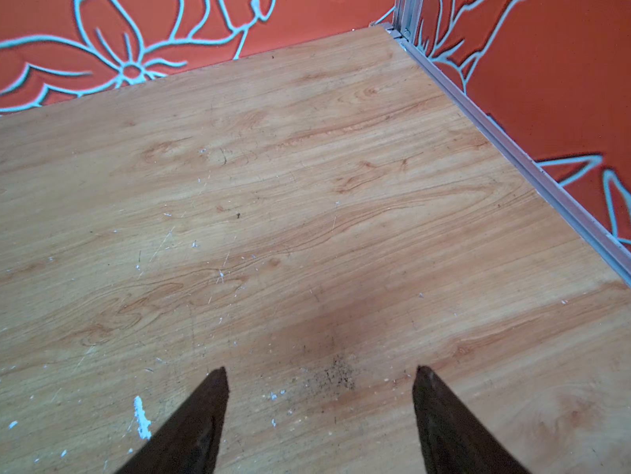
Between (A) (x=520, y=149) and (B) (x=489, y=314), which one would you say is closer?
(B) (x=489, y=314)

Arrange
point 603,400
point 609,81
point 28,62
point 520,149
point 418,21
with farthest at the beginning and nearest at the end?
1. point 418,21
2. point 28,62
3. point 520,149
4. point 609,81
5. point 603,400

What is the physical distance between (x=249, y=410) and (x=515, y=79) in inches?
17.29

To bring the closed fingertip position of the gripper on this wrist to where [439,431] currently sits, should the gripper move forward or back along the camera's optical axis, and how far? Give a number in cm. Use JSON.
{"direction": "back", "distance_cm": 2.0}

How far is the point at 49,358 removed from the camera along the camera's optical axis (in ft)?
0.694

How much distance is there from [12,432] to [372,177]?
0.336 metres

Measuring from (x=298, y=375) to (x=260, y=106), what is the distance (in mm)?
301

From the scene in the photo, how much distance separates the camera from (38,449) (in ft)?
0.602

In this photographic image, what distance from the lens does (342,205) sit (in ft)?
0.855

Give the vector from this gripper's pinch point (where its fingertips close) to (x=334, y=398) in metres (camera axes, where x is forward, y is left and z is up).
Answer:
(0.088, -0.012, -0.055)

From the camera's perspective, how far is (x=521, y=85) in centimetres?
31.8

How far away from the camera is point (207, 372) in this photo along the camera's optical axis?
198 mm

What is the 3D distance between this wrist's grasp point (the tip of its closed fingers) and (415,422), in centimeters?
12.0

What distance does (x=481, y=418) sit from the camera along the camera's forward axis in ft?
0.565

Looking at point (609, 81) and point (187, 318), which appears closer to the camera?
point (187, 318)

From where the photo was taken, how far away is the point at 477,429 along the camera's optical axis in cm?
6.6

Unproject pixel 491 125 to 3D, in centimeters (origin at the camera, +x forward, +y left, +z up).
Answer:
(36.6, -25.0, 14.8)

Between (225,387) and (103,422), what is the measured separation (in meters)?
0.162

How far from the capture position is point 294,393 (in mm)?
187

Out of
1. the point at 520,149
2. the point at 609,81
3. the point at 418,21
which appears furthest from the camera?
the point at 418,21

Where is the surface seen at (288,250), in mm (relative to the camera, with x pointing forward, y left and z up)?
(241, 24, -11)

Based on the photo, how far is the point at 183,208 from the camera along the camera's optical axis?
10.73 inches

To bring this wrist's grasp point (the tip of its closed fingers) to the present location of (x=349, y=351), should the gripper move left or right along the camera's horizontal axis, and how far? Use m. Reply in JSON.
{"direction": "right", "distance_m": 0.024}

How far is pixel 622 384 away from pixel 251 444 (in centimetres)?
24.8

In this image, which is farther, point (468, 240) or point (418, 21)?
point (418, 21)

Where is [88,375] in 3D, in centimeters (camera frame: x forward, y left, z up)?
(20.4, 16.9, -9.6)

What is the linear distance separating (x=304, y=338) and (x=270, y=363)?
0.096ft
